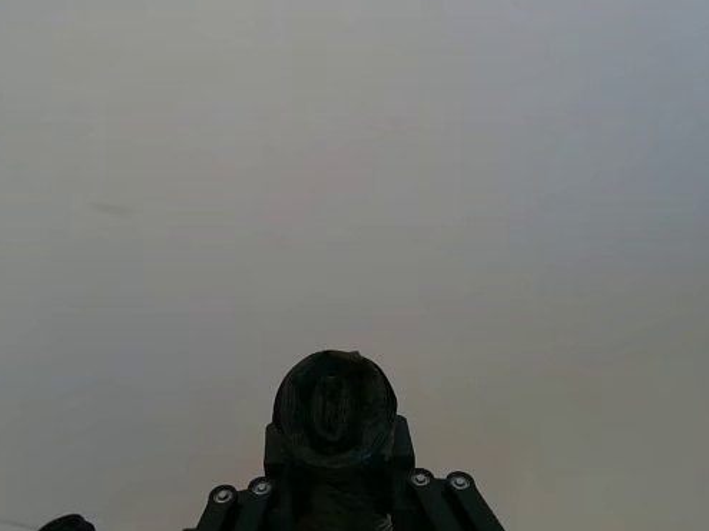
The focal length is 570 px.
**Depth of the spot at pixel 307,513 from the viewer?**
14.4 centimetres

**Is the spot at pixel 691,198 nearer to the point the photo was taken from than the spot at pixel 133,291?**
yes

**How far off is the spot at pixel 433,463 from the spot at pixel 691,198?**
27.1 centimetres

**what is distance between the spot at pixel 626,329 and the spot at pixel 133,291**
39.5 centimetres

